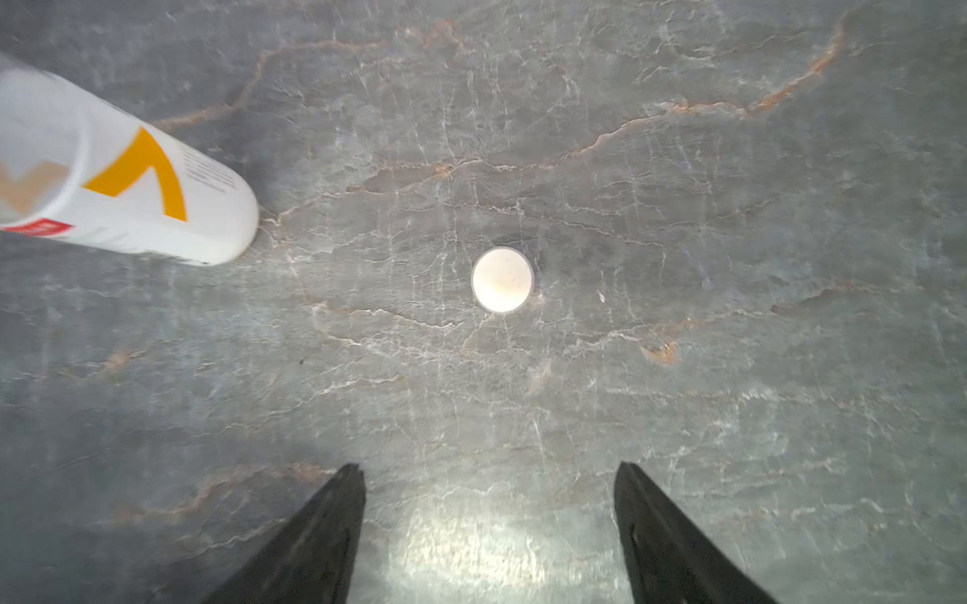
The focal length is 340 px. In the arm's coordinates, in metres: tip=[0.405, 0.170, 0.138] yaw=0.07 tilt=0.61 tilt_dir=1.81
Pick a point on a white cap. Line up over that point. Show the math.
White cap: at (501, 280)
Spot straight below the gripper: (509, 407)
Offset right in the picture ≈ -0.005 m
Offset up in the picture ≈ 0.075 m
Picture right, in the arm's axes = (cos(yaw), sin(yaw)) = (cos(0.07), sin(0.07)) = (0.998, 0.070)
Picture up, in the arm's axes = (-sin(yaw), cos(yaw)) = (-0.070, 0.998)
Move = offset right · picture right + offset up · picture up = -0.005 · (0.998, 0.070) + 0.075 · (-0.070, 0.998) = (-0.010, 0.074) m
New position = tip + move = (0.405, 0.170) + (-0.010, 0.074) = (0.395, 0.244) m
Length of the move = √((-0.010)² + 0.074²) = 0.075 m
Lined up already (within 0.02 m)? 0.075 ≥ 0.02, so no
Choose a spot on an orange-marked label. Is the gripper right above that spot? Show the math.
Orange-marked label: at (142, 156)
Spot straight below the gripper: (509, 407)
Offset right in the picture ≈ -0.173 m
Offset up in the picture ≈ 0.119 m
Picture right, in the arm's axes = (cos(yaw), sin(yaw)) = (cos(0.07), sin(0.07)) = (0.998, 0.070)
Picture up, in the arm's axes = (-sin(yaw), cos(yaw)) = (-0.070, 0.998)
Move = offset right · picture right + offset up · picture up = -0.173 · (0.998, 0.070) + 0.119 · (-0.070, 0.998) = (-0.181, 0.107) m
New position = tip + move = (0.405, 0.170) + (-0.181, 0.107) = (0.224, 0.277) m
Length of the move = √((-0.181)² + 0.107²) = 0.210 m
Lined up (within 0.02 m)? 0.210 ≥ 0.02, so no
